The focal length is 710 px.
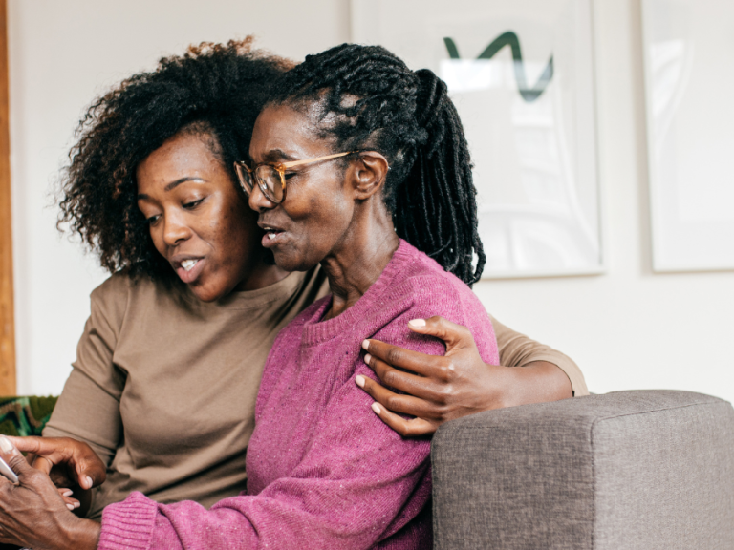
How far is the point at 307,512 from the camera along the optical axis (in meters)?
0.86

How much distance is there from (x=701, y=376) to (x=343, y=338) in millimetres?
1630

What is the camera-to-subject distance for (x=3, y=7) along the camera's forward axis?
7.95ft

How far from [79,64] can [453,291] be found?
6.36 ft

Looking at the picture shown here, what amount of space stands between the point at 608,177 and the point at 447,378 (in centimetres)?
154

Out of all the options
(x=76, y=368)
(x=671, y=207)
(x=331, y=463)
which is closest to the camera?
(x=331, y=463)

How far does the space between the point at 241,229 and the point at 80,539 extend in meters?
0.65

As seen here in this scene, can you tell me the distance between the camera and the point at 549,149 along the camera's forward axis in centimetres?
223

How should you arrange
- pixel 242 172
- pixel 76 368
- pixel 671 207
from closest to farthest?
1. pixel 242 172
2. pixel 76 368
3. pixel 671 207

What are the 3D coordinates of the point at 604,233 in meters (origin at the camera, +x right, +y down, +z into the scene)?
(0.75, -0.13, 2.21)

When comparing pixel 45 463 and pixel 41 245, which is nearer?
pixel 45 463

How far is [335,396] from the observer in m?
0.97

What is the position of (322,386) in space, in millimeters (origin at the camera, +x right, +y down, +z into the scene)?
(-64, 160, 1026)

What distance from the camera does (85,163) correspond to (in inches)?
61.1

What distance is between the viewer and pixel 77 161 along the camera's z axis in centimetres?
158

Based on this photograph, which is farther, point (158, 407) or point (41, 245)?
point (41, 245)

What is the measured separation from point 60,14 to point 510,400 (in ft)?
7.01

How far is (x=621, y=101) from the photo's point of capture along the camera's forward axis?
2.24 m

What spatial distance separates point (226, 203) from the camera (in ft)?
4.47

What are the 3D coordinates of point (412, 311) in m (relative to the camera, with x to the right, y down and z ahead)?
(0.06, 0.05, 0.96)

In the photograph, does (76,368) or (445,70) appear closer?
(76,368)

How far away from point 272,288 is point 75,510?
0.56 metres

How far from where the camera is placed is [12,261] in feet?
8.04
